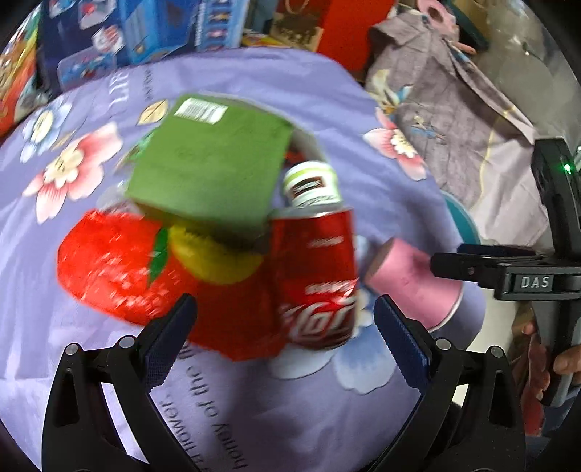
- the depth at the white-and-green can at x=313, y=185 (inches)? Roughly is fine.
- about 7 inches
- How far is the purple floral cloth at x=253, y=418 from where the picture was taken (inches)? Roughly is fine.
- about 5 inches
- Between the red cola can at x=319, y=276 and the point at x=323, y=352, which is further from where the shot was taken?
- the point at x=323, y=352
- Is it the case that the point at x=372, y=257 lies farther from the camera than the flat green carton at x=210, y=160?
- yes
